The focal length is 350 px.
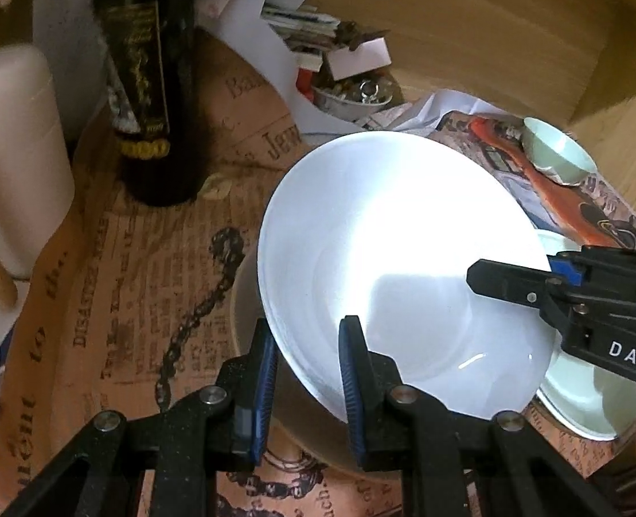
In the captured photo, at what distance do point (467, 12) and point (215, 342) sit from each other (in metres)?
0.48

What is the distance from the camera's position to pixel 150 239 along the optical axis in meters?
0.23

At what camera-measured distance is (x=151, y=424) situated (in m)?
0.07

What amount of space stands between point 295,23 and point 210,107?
107mm

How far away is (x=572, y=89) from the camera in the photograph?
1.458 feet

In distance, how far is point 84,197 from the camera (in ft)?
0.69

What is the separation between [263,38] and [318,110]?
10.3 centimetres

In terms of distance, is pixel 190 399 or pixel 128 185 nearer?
pixel 190 399

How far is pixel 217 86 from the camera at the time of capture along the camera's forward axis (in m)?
0.25

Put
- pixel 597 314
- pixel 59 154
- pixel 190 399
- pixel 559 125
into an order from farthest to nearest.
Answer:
pixel 559 125, pixel 59 154, pixel 597 314, pixel 190 399

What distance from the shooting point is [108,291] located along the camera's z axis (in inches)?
7.86

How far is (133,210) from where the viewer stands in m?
0.25

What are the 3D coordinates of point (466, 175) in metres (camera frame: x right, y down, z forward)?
(0.078, -0.043, 0.170)

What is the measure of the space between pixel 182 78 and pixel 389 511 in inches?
11.01

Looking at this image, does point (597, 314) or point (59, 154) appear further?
point (59, 154)

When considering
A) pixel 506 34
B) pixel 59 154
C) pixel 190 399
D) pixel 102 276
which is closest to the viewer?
pixel 190 399

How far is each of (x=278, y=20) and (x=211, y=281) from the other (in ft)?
0.73

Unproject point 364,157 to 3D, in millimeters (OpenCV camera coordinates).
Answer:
(22, -48, 162)

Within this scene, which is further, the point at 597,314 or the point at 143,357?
the point at 143,357

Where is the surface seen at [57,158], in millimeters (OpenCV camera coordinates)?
(-153, -56, 159)

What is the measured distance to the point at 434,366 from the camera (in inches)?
6.26

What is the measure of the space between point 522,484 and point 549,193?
1.522 ft

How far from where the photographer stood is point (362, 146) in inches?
6.23
